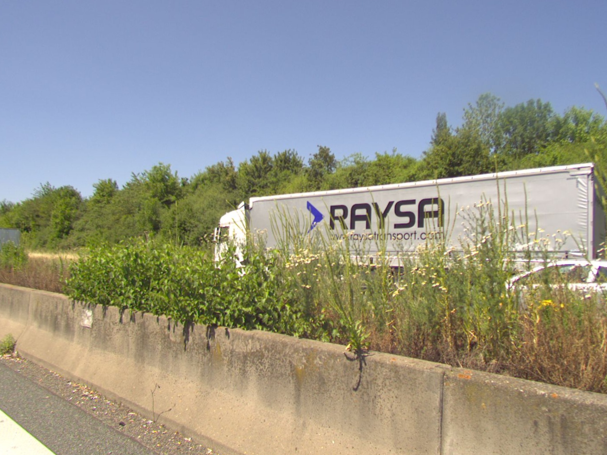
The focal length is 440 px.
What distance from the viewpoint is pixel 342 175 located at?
33.4 m

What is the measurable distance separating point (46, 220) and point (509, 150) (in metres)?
71.5

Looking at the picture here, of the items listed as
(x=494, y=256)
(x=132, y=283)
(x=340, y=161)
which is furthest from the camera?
(x=340, y=161)

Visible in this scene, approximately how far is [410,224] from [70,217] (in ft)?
193

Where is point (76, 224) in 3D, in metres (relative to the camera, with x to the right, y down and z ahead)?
(-30.83, -0.37, 59.14)

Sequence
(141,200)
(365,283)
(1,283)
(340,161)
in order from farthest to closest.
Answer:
(141,200), (340,161), (1,283), (365,283)

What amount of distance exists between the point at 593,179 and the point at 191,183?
61120 millimetres

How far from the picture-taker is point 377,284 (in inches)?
155

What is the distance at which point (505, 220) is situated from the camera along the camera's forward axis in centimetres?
270

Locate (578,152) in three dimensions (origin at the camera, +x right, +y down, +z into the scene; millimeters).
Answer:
(16044, -4278, 26251)

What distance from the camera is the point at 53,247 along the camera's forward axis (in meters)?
61.2

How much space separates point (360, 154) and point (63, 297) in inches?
1294

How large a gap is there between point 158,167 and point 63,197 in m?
18.5

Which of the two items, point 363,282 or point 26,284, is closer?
point 363,282

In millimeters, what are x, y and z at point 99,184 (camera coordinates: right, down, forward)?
(-29429, -5994, 62962)

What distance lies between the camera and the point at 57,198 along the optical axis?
236ft

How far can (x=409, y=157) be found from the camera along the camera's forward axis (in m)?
32.9

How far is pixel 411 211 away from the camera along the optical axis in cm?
1549

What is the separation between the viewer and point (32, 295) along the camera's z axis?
596 cm

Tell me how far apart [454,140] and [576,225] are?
91.7 ft

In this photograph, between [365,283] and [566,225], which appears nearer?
[566,225]

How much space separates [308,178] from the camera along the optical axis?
116ft
